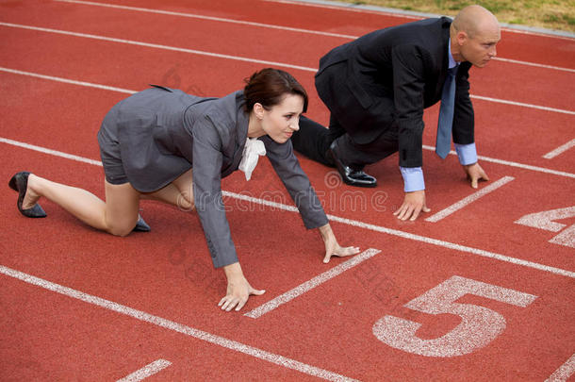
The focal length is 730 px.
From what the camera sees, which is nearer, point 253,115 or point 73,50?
point 253,115

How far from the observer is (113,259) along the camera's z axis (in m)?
4.73

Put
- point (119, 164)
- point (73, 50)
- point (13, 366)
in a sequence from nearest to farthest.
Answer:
point (13, 366) < point (119, 164) < point (73, 50)

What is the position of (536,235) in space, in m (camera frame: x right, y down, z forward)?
(1.77, 0.31, 5.16)

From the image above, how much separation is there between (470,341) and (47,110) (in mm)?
5410

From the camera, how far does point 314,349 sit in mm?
3822

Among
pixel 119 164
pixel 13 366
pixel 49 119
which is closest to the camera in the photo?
pixel 13 366

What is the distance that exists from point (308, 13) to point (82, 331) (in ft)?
29.8

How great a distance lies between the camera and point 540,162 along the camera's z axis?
6.46m

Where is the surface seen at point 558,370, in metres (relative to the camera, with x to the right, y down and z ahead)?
(1.37, 0.90, 3.67)

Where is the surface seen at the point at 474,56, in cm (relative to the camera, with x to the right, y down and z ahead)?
(130, -94, 506)

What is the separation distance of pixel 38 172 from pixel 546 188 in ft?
13.9

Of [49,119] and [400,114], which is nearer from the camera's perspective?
[400,114]

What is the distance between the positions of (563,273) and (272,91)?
224 cm

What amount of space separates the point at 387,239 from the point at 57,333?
7.57 ft

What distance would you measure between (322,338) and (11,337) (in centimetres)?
166

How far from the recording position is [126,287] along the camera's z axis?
4.42 metres

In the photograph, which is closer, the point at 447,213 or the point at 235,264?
the point at 235,264

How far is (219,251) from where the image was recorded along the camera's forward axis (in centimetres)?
400

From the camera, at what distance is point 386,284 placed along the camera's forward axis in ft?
14.7

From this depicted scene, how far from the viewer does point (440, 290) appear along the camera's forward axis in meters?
4.41

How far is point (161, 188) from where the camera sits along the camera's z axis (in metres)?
4.61

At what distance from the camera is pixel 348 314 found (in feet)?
13.6
